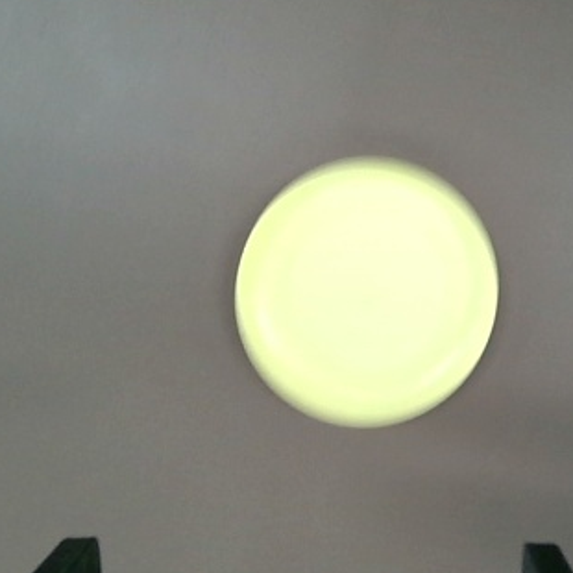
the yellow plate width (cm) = 18.5
